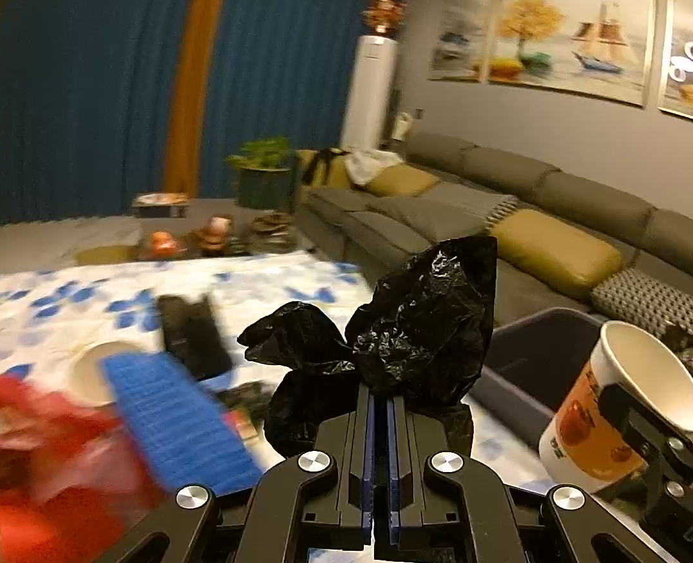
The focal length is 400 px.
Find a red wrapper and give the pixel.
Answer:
(40,479)

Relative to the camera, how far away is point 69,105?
7.376ft

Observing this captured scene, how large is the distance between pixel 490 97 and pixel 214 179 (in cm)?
229.9

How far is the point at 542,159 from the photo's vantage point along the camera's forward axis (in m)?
2.12

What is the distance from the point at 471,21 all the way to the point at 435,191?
152.7 cm

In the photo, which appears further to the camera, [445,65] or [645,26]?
[445,65]

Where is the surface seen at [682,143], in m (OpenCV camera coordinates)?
(1.647, -0.715, 1.308)

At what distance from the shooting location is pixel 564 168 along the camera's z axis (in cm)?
198.1

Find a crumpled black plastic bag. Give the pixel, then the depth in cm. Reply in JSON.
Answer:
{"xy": [418, 344], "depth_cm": 11.0}

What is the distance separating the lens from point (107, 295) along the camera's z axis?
1.550ft

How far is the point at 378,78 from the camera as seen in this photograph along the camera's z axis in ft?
10.11

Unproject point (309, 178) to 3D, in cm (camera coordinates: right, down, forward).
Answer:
(-28.4, -76.2, 282.0)

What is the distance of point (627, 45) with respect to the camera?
1.45 metres

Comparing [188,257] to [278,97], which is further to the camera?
[278,97]

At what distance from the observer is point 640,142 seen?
1.53m

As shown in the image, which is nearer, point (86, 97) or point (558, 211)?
point (558, 211)

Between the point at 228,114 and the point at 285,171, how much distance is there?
2001 mm

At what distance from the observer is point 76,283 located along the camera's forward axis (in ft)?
1.59

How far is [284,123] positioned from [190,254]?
7.821ft
